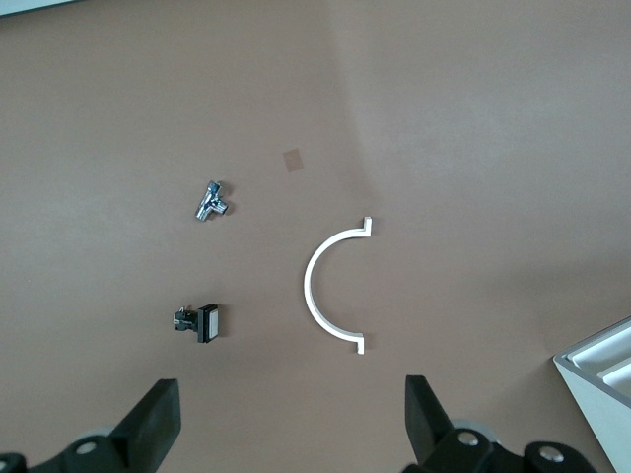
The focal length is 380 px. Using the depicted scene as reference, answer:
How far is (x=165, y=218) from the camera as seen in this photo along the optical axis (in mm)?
565

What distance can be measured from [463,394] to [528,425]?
0.360 feet

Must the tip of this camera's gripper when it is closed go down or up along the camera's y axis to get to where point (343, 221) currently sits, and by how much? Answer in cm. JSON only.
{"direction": "up", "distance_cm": 9.1}

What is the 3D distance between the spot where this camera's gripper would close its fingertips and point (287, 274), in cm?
40.6

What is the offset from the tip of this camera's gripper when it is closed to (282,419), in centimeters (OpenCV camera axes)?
(-4.5, 21.0, 41.5)

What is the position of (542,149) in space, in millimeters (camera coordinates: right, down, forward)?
(321, -131, 543)

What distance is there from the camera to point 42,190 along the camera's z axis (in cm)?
56.5

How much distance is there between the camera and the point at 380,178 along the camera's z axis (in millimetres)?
555

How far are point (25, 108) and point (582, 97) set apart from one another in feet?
2.64

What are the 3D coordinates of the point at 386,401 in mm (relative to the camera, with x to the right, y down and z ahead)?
(103, 243, 574)

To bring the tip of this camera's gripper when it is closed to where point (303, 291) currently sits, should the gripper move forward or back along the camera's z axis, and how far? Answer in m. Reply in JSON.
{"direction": "forward", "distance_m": 0.405}

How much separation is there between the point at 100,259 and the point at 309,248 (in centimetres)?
31.5

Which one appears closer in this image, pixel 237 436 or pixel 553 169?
pixel 553 169

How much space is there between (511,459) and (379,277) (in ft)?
1.52

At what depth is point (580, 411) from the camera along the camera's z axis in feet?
1.86

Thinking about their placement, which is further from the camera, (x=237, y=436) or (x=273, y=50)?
(x=237, y=436)

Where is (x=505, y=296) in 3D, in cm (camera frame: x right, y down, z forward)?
(27.5, 8.1, 55.9)

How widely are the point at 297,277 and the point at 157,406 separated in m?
0.44

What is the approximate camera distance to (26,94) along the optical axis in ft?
1.82

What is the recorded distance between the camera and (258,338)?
574mm

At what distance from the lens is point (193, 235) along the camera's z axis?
56.8 centimetres

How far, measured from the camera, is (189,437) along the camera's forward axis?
58.4cm

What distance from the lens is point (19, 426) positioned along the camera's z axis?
591 mm

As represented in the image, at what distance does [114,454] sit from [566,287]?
0.62 metres
